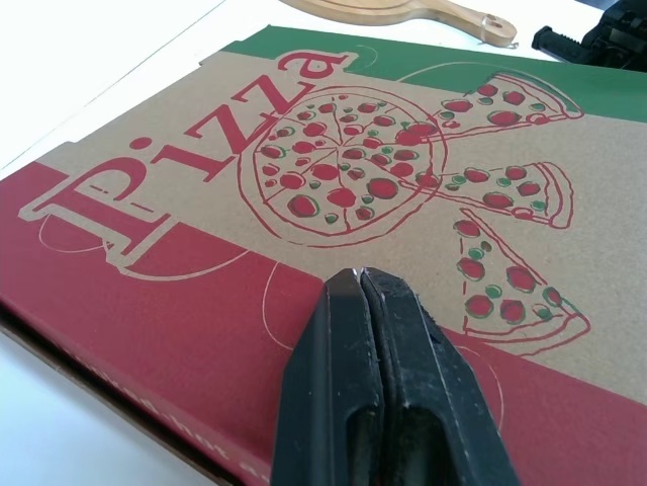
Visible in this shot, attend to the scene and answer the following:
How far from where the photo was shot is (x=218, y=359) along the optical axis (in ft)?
0.31

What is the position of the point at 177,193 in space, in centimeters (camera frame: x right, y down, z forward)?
(-5.1, -1.8, 14.1)

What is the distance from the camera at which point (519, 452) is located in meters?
0.08

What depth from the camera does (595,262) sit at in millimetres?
105

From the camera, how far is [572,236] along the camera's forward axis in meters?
0.11

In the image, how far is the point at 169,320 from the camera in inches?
4.06

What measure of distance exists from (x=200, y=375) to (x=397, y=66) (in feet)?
0.54

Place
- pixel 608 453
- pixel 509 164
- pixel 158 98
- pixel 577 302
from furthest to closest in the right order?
pixel 158 98 → pixel 509 164 → pixel 577 302 → pixel 608 453

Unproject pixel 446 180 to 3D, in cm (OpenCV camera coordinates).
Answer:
(4.0, -2.1, 13.4)

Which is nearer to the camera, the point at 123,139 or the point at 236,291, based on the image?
the point at 236,291

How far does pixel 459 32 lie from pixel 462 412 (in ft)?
1.42

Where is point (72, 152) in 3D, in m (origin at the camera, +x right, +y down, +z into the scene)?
(-0.101, -0.037, 0.163)

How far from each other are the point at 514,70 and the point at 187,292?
6.55 inches

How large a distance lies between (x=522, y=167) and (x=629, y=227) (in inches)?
1.42

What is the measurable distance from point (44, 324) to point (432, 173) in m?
0.12

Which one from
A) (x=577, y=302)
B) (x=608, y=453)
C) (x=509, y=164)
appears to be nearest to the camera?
(x=608, y=453)

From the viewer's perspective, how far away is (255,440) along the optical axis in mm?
81

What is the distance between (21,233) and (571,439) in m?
0.16

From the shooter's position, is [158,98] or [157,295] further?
[158,98]

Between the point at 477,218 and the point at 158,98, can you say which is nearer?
the point at 477,218

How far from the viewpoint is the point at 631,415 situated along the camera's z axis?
0.08 metres

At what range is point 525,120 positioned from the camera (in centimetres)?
15.4

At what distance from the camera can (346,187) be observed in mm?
137
